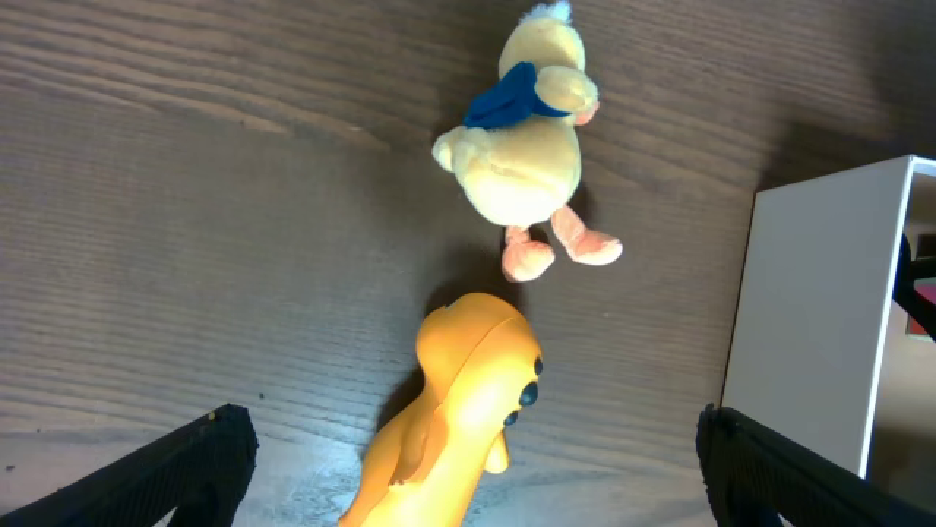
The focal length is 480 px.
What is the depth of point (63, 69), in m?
0.269
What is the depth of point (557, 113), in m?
0.240
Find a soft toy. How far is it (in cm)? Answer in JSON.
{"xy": [512, 155], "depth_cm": 23.5}
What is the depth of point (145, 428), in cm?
26.8
